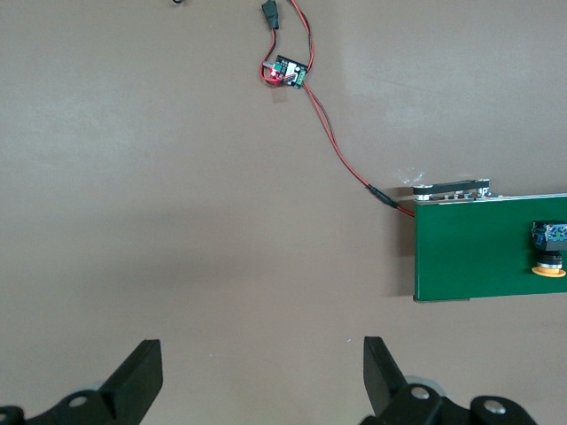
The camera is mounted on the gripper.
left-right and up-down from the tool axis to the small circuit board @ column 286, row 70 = 0.010 meters right / 0.250 meters up
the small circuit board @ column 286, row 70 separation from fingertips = 0.450 meters
